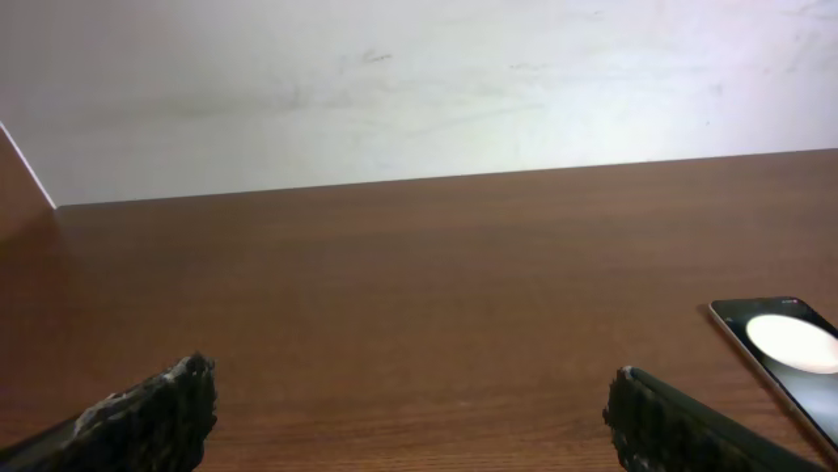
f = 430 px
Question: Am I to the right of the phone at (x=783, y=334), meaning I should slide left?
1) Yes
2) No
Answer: 2

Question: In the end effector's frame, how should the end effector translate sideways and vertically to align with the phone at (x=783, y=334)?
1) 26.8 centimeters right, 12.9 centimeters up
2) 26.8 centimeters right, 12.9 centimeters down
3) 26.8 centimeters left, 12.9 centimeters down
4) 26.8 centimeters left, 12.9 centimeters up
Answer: 2

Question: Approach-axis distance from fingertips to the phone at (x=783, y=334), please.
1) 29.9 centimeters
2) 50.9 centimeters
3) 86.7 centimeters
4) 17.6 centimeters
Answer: 4

